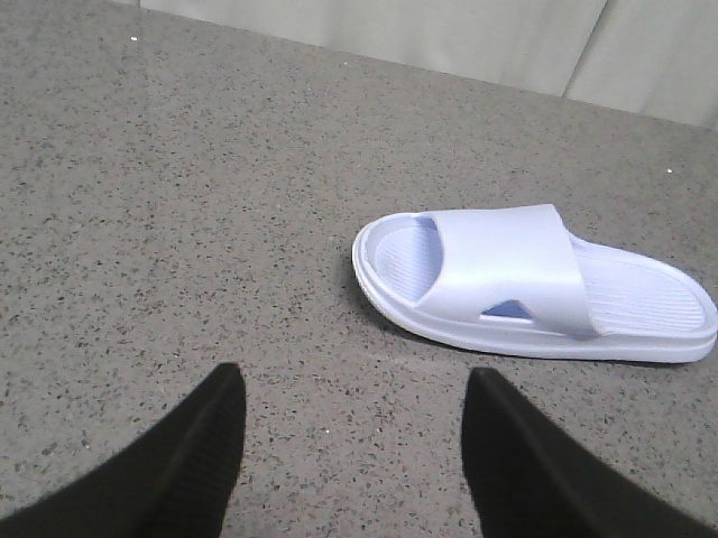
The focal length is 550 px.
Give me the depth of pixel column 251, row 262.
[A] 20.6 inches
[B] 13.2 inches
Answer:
B
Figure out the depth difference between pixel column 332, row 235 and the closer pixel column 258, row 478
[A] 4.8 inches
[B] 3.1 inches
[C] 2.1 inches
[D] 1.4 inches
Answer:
A
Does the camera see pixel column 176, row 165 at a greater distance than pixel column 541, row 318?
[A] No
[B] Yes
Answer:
B
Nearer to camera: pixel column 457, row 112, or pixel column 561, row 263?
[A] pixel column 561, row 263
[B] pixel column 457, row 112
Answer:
A
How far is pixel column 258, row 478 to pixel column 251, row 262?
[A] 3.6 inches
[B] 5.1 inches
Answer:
B
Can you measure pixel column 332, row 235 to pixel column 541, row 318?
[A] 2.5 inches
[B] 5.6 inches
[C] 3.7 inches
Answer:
B
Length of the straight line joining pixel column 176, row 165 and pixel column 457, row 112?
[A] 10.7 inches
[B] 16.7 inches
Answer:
A
